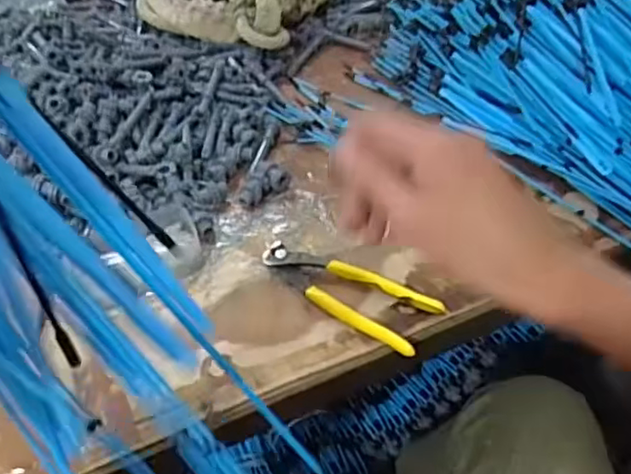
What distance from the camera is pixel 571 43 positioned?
0.657 meters

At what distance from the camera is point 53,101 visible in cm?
71.0

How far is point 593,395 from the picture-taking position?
82.7cm

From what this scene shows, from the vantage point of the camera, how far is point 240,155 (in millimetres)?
699

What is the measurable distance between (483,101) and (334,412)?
0.563m

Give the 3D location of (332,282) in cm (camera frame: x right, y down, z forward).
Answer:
(1.6, 4.2, 57.0)

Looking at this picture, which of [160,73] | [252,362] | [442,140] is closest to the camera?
[442,140]

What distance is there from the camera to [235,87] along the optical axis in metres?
0.765

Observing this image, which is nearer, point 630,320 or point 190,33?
point 630,320

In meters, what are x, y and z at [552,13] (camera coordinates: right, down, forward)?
(0.260, -0.245, 0.684)

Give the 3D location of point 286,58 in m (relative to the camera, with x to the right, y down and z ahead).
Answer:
(-0.041, -0.246, 0.862)

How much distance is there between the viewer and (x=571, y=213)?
601 millimetres

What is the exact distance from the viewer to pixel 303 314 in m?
0.549

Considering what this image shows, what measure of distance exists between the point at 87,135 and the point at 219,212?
18.0cm

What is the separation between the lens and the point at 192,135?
27.99 inches

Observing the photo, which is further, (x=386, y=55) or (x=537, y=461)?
(x=386, y=55)

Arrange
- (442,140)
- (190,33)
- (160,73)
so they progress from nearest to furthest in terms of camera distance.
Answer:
(442,140), (160,73), (190,33)

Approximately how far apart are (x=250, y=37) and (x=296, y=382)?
1.736 feet

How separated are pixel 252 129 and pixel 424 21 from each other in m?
0.243

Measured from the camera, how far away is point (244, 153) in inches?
27.62

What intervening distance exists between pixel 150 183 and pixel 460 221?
437 mm

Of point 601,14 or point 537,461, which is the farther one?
point 601,14

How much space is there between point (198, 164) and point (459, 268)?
1.401 ft
